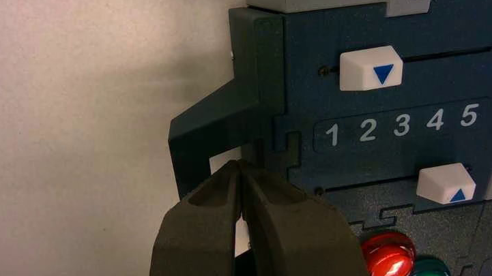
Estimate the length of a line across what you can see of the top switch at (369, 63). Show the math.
Real size ≈ 1.3 cm
Opposite edges: (367, 49), (373, 88)
Apparent size = √((373 - 367)² + (88 - 49)²) = 39 px
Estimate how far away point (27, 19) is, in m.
0.16
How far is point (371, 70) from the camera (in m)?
0.09
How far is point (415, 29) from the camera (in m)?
0.10
